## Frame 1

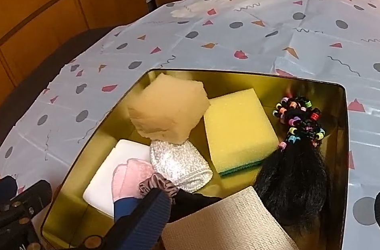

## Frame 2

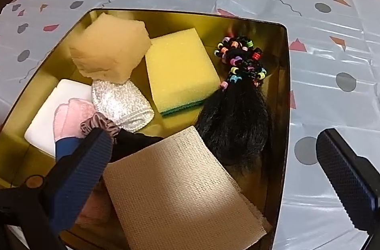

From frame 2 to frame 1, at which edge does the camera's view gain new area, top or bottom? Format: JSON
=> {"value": "top"}
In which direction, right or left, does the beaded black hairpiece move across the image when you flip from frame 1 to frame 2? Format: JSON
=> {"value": "left"}
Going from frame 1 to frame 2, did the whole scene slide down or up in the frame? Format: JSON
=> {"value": "up"}
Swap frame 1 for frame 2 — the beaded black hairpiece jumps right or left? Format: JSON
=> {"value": "left"}
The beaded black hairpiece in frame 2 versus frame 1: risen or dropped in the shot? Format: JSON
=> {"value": "risen"}
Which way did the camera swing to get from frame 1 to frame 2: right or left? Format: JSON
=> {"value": "right"}
